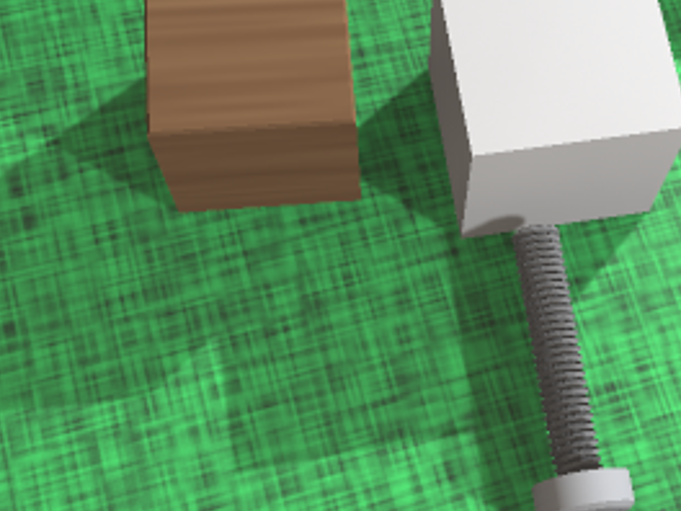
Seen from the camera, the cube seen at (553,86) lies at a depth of 22.9cm.
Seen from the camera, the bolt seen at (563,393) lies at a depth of 23.7cm.
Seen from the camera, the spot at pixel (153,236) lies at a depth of 26.7cm.
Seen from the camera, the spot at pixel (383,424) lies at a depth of 25.1cm.
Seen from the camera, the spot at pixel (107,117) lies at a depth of 27.7cm.
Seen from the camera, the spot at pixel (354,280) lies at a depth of 26.2cm.
